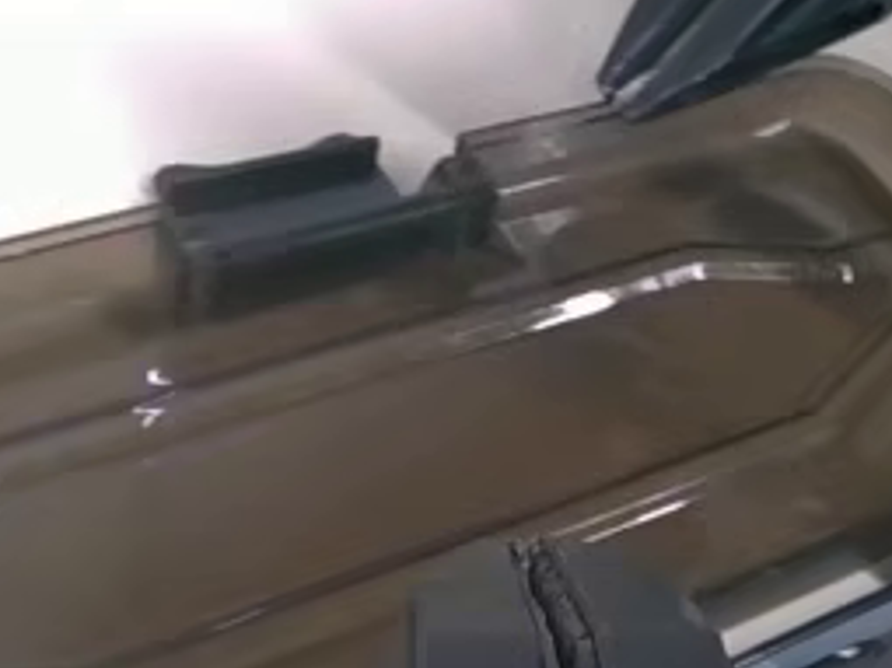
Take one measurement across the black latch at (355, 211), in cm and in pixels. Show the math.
True span ≈ 4.9 cm
Edge pixels: (166, 245), (486, 188)
Apparent span = √((486 - 166)² + (245 - 188)²) = 325 px
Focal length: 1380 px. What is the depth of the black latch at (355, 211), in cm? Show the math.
Distance from the camera = focal length × true span / apparent span = 1380 × 4.9 / 325 = 20.8 cm
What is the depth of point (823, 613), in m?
0.186
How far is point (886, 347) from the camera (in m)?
0.214
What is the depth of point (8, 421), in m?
0.184
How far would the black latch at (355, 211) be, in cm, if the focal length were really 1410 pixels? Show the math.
Distance from the camera = focal length × true span / apparent span = 1410 × 4.9 / 325 = 21.3 cm
